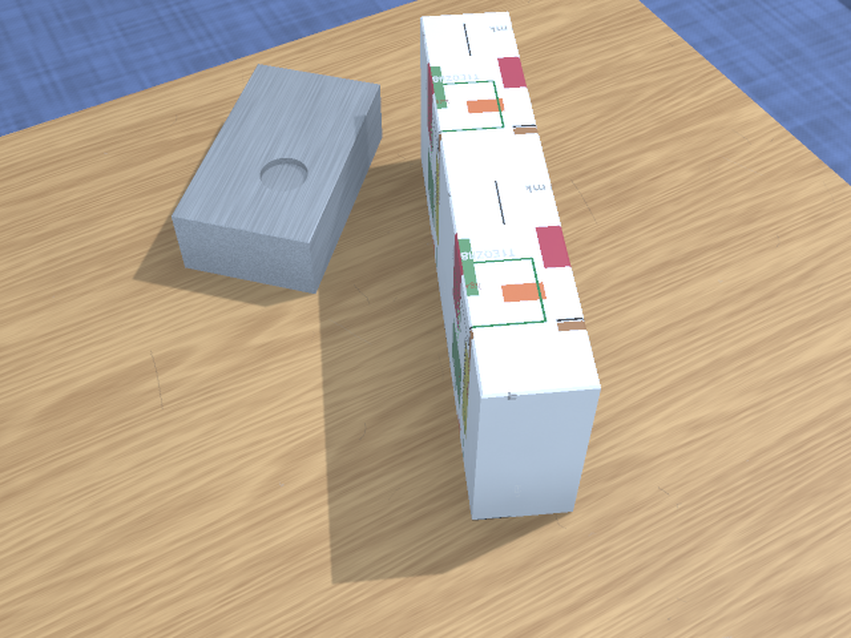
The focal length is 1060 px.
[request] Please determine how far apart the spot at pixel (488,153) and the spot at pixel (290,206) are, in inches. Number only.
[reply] 3.7
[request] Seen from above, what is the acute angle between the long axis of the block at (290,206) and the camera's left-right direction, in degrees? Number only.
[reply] 75
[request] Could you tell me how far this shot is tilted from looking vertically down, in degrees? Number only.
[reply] 39
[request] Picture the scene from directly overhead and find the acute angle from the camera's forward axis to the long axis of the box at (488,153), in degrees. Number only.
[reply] 6
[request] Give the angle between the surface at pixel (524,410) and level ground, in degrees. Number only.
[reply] 90
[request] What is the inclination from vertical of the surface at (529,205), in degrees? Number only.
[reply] 90
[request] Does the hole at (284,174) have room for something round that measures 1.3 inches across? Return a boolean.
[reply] False
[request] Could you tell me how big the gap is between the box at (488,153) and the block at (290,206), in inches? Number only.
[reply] 0.9
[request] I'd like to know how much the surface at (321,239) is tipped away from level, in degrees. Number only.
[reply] 90
